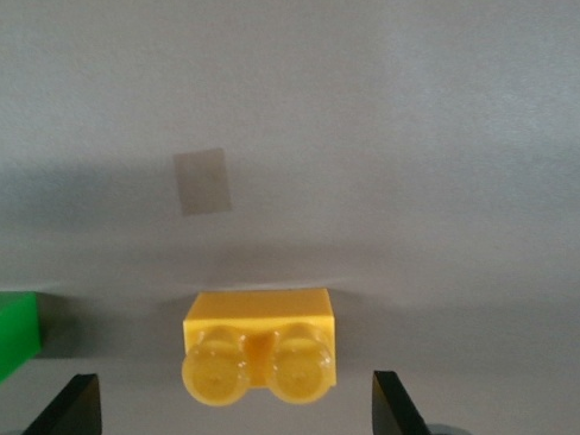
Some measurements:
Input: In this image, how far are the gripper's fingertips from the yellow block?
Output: approx. 0.027 meters
